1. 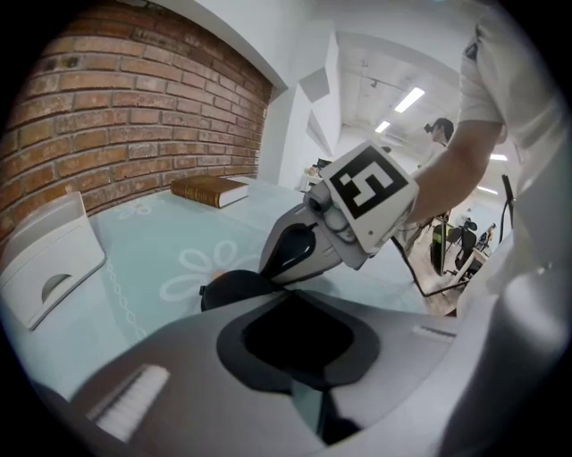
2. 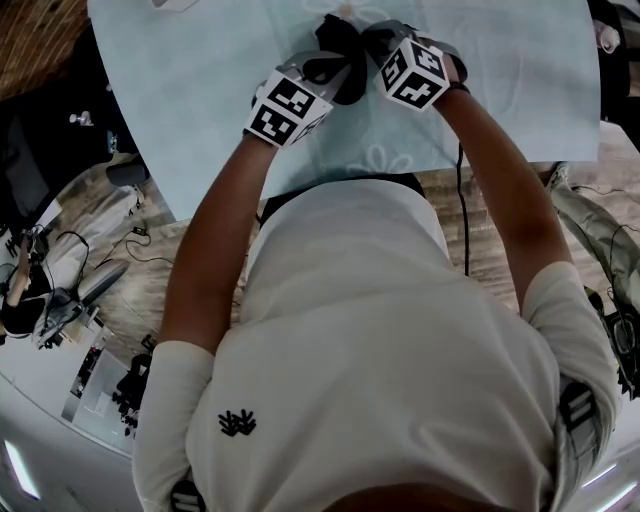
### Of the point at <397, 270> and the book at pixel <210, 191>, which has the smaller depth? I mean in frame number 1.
the point at <397, 270>

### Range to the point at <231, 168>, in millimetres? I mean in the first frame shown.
around 748 millimeters

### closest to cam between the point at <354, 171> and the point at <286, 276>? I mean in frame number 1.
the point at <354, 171>

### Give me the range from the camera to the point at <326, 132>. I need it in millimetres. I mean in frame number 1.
around 2159 millimeters

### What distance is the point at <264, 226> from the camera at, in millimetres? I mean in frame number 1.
around 323 millimeters

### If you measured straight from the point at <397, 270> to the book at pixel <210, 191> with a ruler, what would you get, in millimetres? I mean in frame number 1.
around 525 millimeters

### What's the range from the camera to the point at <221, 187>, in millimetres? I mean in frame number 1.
around 372 millimeters

